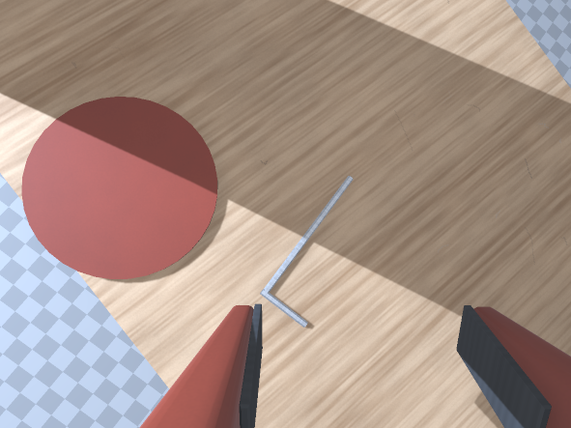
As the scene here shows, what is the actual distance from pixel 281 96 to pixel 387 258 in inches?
4.31

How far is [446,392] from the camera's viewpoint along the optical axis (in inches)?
8.59

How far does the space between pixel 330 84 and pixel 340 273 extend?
0.11m

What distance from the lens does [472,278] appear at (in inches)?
8.93

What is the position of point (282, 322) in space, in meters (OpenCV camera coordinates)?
(-0.001, 0.057, 0.208)

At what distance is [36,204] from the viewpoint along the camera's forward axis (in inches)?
7.53

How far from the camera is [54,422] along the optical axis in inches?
7.42

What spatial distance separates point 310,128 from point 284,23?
63mm

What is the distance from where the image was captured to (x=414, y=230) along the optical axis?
8.82 inches

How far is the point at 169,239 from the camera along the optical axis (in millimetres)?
199

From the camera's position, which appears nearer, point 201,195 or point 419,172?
point 201,195

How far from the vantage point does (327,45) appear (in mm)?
226

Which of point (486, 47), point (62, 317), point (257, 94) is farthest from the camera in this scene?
point (486, 47)

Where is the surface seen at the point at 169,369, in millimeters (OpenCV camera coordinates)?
(-58, 78, 198)

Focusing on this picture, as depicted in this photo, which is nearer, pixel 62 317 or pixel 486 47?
pixel 62 317

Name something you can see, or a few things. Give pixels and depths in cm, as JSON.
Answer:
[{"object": "coaster", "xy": [119, 187], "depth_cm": 19.8}, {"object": "hex key", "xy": [296, 252], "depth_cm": 20.9}]

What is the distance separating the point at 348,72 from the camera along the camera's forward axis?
0.23m

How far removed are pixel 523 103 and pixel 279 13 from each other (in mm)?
161
